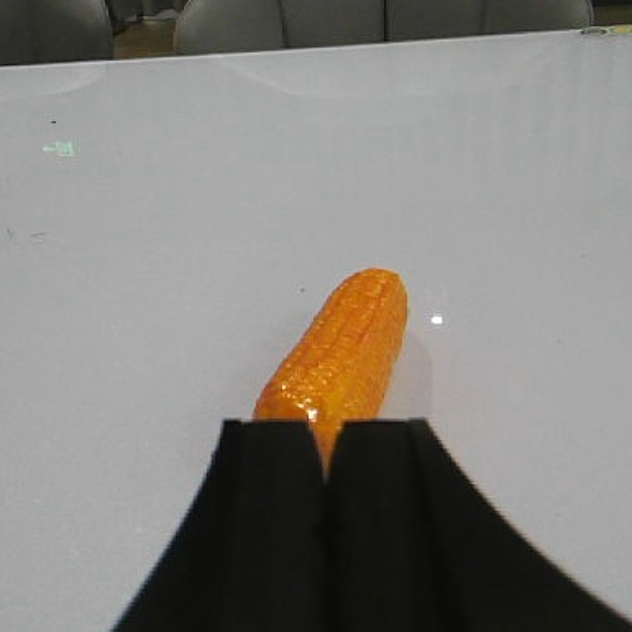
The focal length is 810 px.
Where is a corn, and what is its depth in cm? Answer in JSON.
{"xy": [330, 381], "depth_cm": 31.7}
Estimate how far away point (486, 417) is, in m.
0.359
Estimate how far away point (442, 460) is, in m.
0.101
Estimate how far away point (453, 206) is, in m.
0.529
